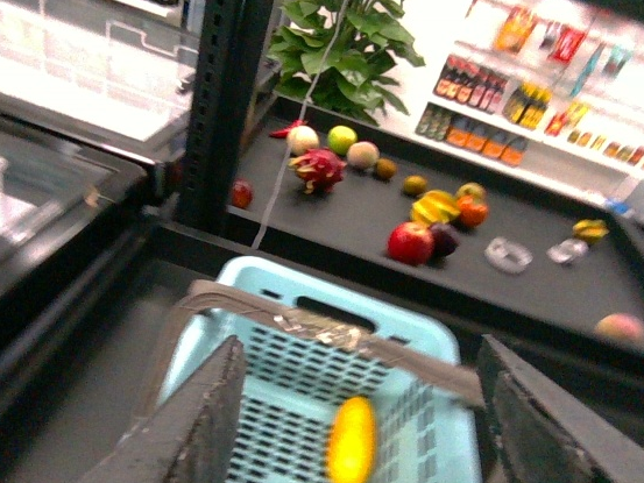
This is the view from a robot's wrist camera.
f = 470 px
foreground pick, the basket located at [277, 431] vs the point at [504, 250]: the basket located at [277, 431]
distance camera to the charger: not in frame
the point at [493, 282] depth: 110 cm
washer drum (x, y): washer drum not visible
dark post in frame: Y
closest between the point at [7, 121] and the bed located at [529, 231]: not visible
